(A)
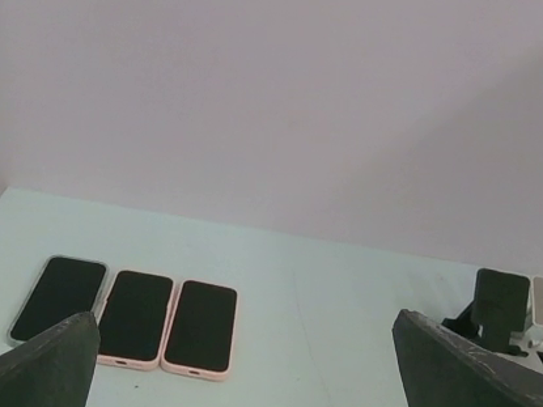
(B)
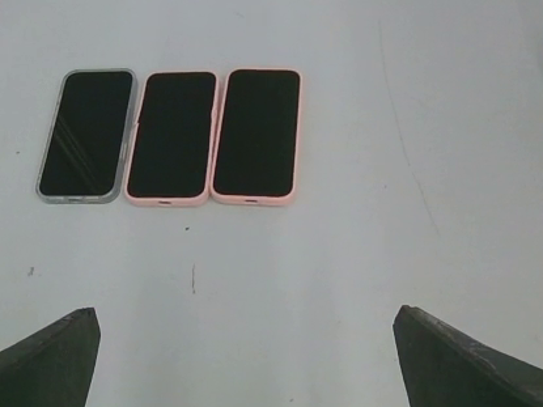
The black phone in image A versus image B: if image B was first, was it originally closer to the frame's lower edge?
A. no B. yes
A.
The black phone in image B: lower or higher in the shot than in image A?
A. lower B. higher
B.
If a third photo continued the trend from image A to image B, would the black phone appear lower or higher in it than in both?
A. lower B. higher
B.
